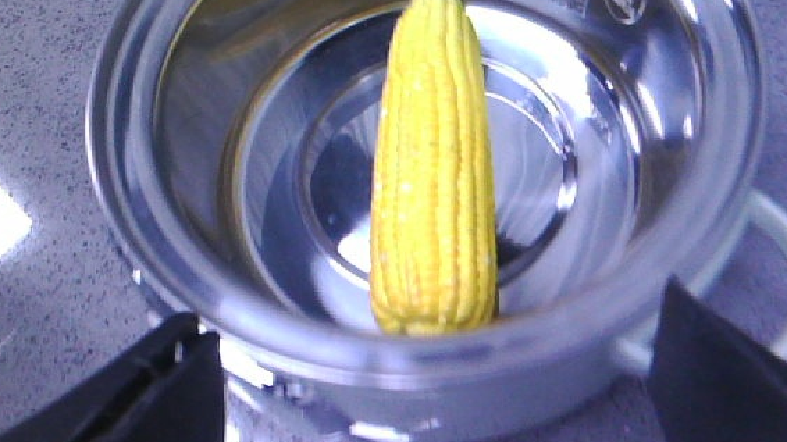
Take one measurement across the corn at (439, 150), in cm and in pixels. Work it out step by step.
Physical size ≈ 4.7 cm
Opposite edges: (376, 150), (490, 150)
Size in pixels = 490 - 376 = 114 px
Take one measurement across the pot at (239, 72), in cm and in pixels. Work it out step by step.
Physical size ≈ 22.2 cm
Opposite edges: (109, 218), (758, 46)
Size in pixels = √((758 - 109)² + (218 - 46)²) = 671 px
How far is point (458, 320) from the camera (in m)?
0.245
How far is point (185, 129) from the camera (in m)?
0.273
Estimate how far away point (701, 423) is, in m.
0.099
